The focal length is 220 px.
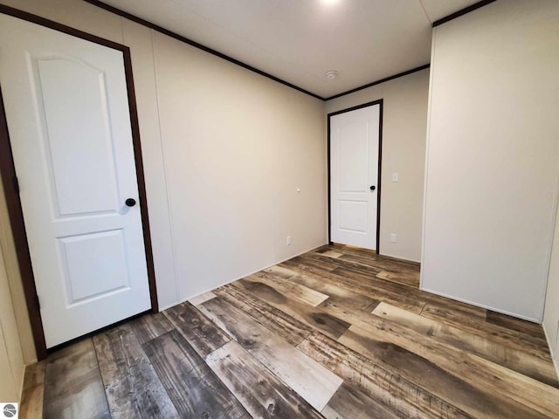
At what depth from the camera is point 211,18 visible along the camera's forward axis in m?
1.72

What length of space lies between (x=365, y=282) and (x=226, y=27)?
2.72 meters

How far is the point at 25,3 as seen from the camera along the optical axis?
1.31 metres

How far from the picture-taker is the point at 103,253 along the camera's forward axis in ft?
5.39

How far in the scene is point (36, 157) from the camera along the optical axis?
1383mm

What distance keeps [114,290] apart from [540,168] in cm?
324

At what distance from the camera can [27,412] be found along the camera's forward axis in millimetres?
1091

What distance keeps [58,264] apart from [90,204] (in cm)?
44

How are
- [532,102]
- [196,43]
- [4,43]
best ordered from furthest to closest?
[196,43], [532,102], [4,43]

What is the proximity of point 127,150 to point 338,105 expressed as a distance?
2.90 meters

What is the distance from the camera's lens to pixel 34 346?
4.69 feet

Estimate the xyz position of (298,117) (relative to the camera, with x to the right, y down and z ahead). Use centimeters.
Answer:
(26, -130, 311)

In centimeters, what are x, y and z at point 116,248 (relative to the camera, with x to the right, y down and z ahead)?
(-125, 30, 170)

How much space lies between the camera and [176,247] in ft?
6.59

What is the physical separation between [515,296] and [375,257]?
1486 millimetres

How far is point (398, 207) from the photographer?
2.96 metres

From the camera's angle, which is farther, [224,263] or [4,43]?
[224,263]

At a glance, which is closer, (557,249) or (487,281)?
(557,249)

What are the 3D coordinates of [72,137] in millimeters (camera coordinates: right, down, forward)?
(-1392, -485, 1489)

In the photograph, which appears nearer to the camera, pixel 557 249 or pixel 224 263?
pixel 557 249

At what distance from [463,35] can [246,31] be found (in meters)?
1.74

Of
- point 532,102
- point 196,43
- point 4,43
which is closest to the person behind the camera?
point 4,43

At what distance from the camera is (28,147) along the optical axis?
1354mm
